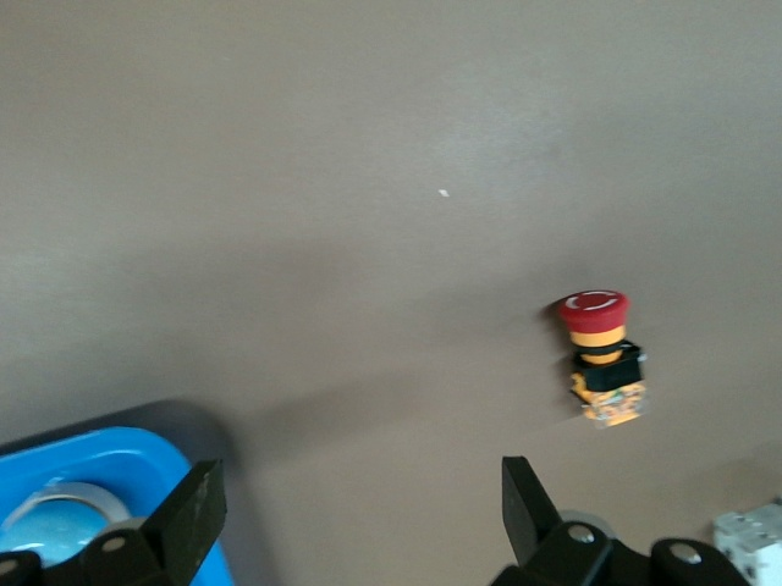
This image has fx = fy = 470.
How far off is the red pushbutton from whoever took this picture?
275 millimetres
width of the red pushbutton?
37 millimetres
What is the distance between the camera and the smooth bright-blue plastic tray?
247 millimetres
